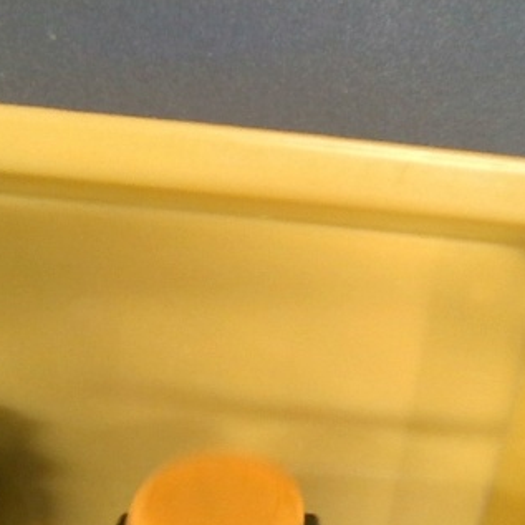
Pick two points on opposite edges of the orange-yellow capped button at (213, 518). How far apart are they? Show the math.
True size ≈ 3.8 cm
Edge pixels: (126, 518), (303, 518)
Apparent size = 303 - 126 = 177 px
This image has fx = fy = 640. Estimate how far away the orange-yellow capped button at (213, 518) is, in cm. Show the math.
Distance from the camera = focal length × true size / apparent size = 640 × 3.8 / 177 = 13.7 cm
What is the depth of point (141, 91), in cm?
16.5
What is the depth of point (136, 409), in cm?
19.2
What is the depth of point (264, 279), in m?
0.178
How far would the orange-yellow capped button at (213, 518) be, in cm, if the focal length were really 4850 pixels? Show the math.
Distance from the camera = focal length × true size / apparent size = 4850 × 3.8 / 177 = 104.1 cm
